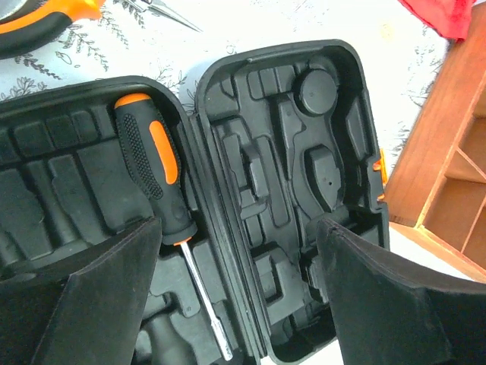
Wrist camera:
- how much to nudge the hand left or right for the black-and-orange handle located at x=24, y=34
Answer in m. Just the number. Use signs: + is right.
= -0.113
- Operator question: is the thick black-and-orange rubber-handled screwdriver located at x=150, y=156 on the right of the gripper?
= No
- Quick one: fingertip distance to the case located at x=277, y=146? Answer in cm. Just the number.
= 10.6
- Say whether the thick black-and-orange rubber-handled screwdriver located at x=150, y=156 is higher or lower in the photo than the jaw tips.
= Higher
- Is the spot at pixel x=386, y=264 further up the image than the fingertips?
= No
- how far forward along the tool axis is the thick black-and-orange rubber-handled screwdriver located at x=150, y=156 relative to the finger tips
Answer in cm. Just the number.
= 4.4
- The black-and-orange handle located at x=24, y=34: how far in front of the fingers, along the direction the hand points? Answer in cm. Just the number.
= 8.1
